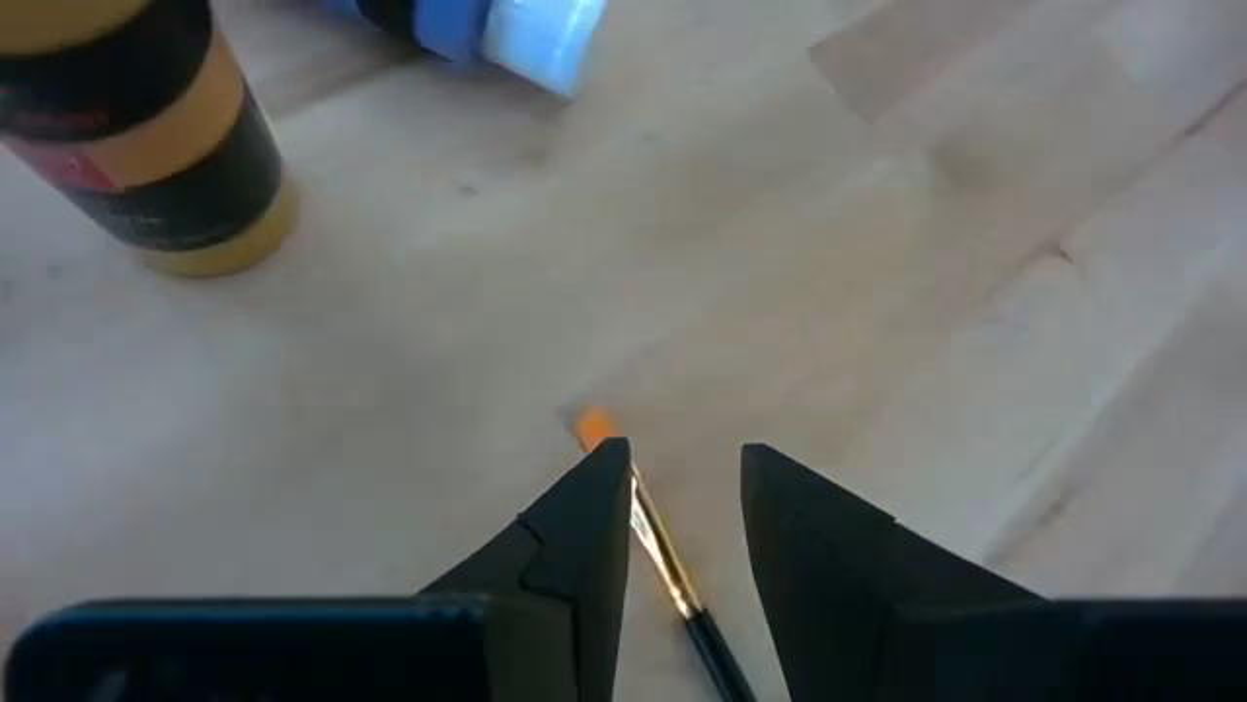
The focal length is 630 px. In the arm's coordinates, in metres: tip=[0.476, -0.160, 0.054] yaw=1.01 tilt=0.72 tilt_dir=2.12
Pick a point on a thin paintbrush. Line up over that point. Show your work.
Thin paintbrush: pixel (663, 566)
Going straight down, the gripper lands at: (618, 483)
Error right in the image: about 0.011 m
Error up in the image: about -0.017 m
Image right, in the arm's axes = (cos(yaw), sin(yaw)) = (cos(1.01), sin(1.01)) = (0.532, 0.847)
Image up, in the arm's axes = (-sin(yaw), cos(yaw)) = (-0.847, 0.532)
Move = error right * image right + error up * image up = 0.011 * (0.532, 0.847) + (-0.017) * (-0.847, 0.532) = (0.020, 0.000) m
Target = tip + move = (0.476, -0.160) + (0.020, 0.000) = (0.496, -0.160) m
Length of the move = sqrt(0.020^2 + 0.000^2) = 0.02000 m
Lined up already (within 0.02 m)? 0.02000 >= 0.02, so no
